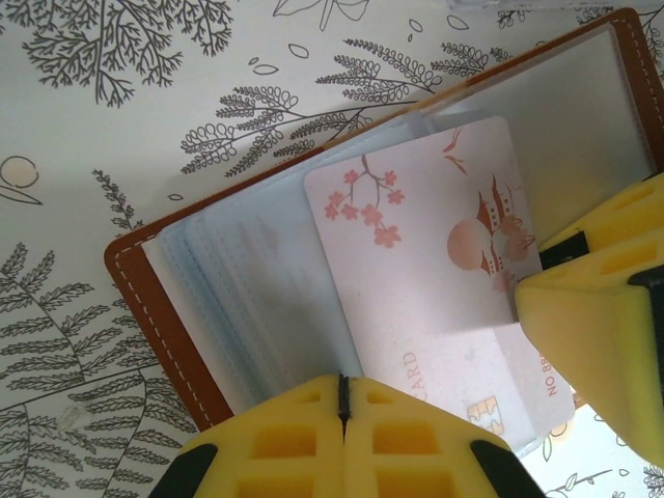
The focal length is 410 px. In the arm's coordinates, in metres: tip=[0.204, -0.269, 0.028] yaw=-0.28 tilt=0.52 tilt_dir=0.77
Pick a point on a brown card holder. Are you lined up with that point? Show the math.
Brown card holder: pixel (130, 269)
Where the gripper would land: (326, 376)
Gap right in the image ≈ -0.047 m
Gap up in the image ≈ 0.030 m
Image right, in the arm's axes = (cos(yaw), sin(yaw)) = (cos(-0.28), sin(-0.28)) = (0.961, -0.276)
Image up, in the arm's axes = (-sin(yaw), cos(yaw)) = (0.276, 0.961)
Move = gap right × image right + gap up × image up = -0.047 × (0.961, -0.276) + 0.030 × (0.276, 0.961) = (-0.037, 0.042) m
Target = tip + move = (0.204, -0.269) + (-0.037, 0.042) = (0.167, -0.227) m
Distance to move = √((-0.037)² + 0.042²) = 0.056 m
Lined up (within 0.02 m)? 0.056 ≥ 0.02, so no
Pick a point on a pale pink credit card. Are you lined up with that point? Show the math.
Pale pink credit card: pixel (422, 220)
Where the gripper would land: (326, 376)
Gap right in the image ≈ 0.020 m
Gap up in the image ≈ 0.041 m
Image right, in the arm's axes = (cos(yaw), sin(yaw)) = (cos(-0.28), sin(-0.28)) = (0.961, -0.276)
Image up, in the arm's axes = (-sin(yaw), cos(yaw)) = (0.276, 0.961)
Move = gap right × image right + gap up × image up = 0.020 × (0.961, -0.276) + 0.041 × (0.276, 0.961) = (0.031, 0.034) m
Target = tip + move = (0.204, -0.269) + (0.031, 0.034) = (0.235, -0.235) m
Distance to move = √(0.031² + 0.034²) = 0.046 m
Lined up (within 0.02 m)? 0.046 ≥ 0.02, so no
